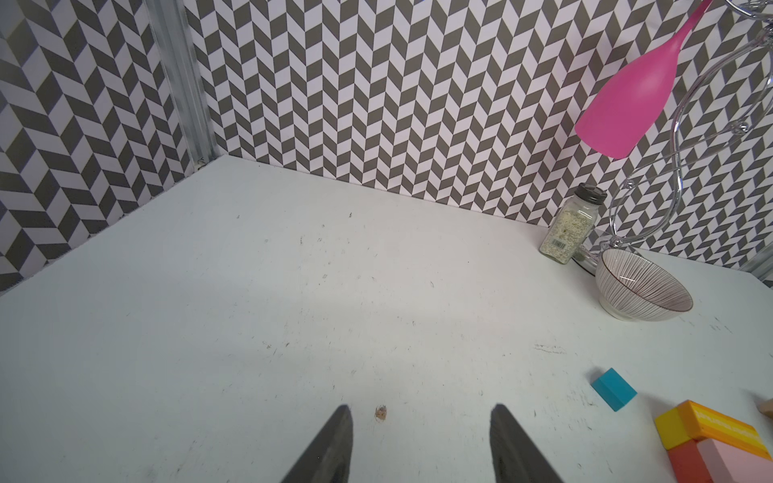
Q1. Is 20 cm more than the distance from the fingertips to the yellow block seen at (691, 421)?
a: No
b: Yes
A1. a

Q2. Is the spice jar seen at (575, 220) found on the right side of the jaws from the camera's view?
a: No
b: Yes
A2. b

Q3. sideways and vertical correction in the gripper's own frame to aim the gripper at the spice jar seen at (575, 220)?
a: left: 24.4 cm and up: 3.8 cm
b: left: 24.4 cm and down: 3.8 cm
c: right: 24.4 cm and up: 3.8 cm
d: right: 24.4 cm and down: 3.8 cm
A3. d

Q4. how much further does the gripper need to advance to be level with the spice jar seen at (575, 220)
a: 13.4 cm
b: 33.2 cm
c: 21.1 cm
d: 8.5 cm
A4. b

